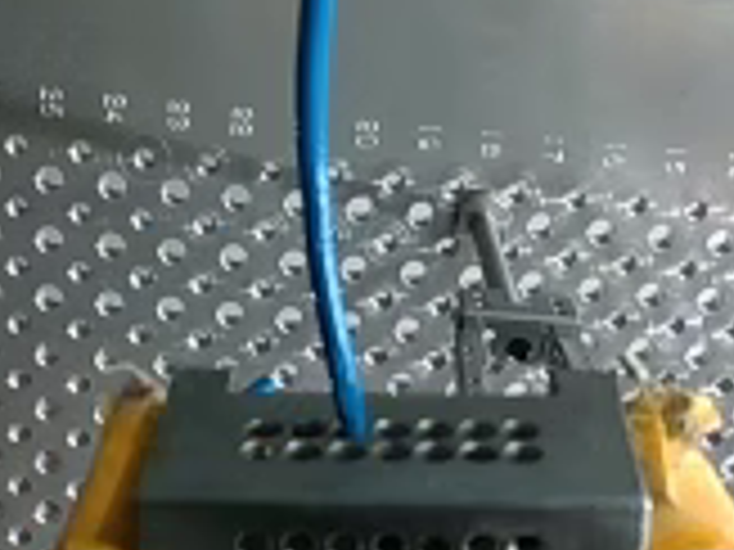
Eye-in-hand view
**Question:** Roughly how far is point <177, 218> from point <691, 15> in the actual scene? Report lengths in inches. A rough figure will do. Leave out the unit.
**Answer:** 7

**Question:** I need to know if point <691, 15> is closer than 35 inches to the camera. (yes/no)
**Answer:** Yes.

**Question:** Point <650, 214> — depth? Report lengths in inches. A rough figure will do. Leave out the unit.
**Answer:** 18

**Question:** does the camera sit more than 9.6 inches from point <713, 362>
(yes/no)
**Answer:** Yes.

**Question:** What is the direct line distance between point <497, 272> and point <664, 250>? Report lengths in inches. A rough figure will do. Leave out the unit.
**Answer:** 3

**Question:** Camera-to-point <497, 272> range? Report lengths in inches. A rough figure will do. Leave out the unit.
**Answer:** 17

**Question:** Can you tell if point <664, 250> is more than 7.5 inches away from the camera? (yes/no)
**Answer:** Yes.

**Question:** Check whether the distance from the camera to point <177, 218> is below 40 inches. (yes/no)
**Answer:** Yes.

